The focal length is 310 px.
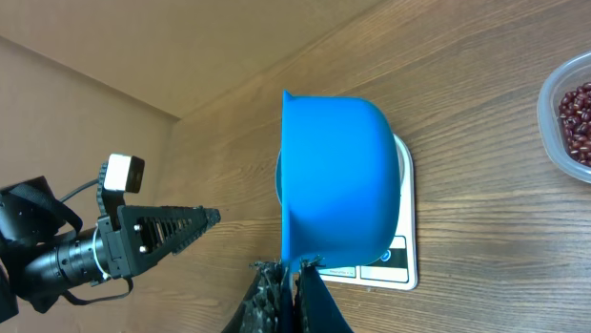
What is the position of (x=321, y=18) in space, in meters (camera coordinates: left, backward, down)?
(-0.051, -0.600, -0.288)

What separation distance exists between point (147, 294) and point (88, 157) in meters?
0.430

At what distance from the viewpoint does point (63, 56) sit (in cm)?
79.4

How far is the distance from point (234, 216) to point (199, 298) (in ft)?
0.645

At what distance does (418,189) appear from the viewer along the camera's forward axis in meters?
0.401

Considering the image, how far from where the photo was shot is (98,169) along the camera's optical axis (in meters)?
0.917

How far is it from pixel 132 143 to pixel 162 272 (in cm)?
42.9

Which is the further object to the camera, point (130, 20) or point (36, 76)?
point (36, 76)

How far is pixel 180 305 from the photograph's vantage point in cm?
71.7

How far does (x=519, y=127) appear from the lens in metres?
0.340

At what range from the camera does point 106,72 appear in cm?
84.1

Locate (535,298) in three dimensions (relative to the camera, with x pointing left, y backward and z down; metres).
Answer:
(-0.227, -0.290, 0.125)

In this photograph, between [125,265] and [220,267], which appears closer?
[125,265]

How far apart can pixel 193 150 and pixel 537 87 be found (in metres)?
0.812

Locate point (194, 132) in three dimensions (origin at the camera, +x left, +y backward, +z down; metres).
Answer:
(0.308, -0.949, -0.105)

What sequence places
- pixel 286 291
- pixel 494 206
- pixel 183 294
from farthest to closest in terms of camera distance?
pixel 183 294 → pixel 494 206 → pixel 286 291

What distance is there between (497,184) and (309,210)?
1.073 feet

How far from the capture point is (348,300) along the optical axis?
42.5 centimetres

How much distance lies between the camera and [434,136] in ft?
1.334

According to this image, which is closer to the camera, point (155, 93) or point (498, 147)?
point (498, 147)

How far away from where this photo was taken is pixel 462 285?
1.096 ft

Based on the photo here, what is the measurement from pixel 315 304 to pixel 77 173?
1026mm

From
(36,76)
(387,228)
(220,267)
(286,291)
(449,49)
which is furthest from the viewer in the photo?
(36,76)
